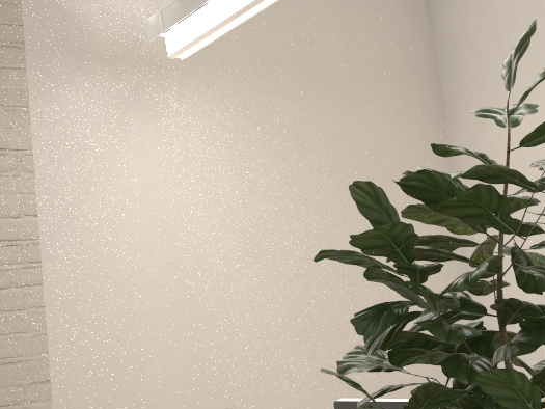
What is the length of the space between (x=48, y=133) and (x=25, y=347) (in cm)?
73

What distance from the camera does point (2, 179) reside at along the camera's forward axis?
3.09m

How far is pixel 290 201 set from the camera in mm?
3716

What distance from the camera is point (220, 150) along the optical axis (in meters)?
3.58

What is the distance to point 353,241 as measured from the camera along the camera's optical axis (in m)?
1.09

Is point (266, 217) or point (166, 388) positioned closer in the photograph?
point (166, 388)

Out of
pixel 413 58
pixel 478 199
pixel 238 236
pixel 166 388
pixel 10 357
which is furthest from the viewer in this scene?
pixel 413 58

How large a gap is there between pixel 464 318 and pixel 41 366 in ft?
7.06

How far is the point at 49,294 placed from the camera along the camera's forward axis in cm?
311

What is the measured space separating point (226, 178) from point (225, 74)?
421mm

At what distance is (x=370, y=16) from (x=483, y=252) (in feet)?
9.67

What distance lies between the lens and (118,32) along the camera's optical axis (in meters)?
3.42

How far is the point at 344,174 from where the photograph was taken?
3.89 m

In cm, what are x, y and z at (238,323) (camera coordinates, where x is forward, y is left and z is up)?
(349, 13, -45)

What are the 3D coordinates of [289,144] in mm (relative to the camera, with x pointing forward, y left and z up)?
(3761, -68, 244)

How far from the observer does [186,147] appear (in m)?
3.49

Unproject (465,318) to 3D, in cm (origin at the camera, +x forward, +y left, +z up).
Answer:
(119, -25, -15)

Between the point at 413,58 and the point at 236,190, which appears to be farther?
the point at 413,58

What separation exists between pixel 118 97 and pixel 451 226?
225 centimetres

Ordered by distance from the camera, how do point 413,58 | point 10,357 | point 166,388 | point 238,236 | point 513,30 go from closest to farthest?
point 10,357
point 166,388
point 238,236
point 513,30
point 413,58

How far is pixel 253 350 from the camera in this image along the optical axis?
11.5 feet

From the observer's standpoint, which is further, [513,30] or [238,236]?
[513,30]

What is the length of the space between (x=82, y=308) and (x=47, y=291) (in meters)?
0.14
